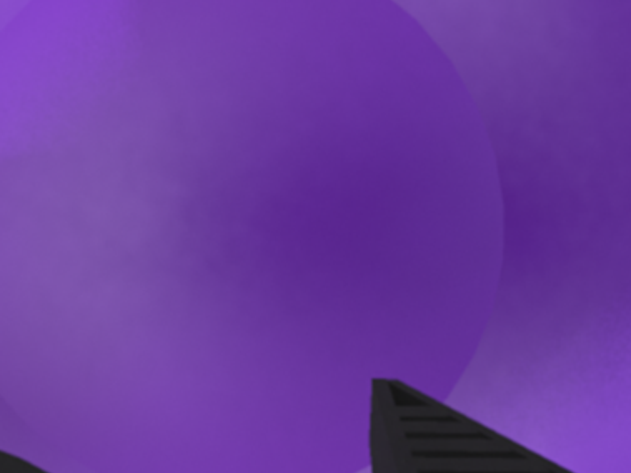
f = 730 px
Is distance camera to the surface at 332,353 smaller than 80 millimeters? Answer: no
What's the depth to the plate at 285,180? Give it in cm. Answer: Approximately 18.0 centimeters.
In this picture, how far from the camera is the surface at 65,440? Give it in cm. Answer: 19.6 centimeters.
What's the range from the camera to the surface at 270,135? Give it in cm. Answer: The camera is 17.8 centimeters from the surface at 270,135.
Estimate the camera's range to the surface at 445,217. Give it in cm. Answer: Approximately 17.9 centimeters.
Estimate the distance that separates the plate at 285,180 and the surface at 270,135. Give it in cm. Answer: approx 1.2 centimeters
